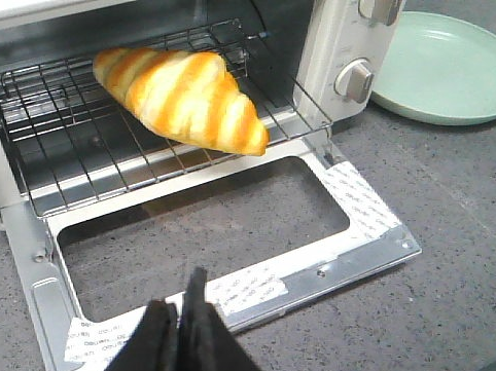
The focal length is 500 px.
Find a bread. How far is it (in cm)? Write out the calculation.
Location: (183, 95)
Opposite edges: (172, 138), (190, 54)
Apparent span = √((190 - 172)² + (138 - 54)²) = 86 px
Actual span ≈ 6.3 cm
Distance from the camera = focal length · actual span / apparent span = 500 · 6.3 / 86 = 36.6 cm
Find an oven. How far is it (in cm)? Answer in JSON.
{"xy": [110, 210], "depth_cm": 40.2}
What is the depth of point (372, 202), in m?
0.408
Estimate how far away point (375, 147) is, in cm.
50.5
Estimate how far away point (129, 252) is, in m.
0.422
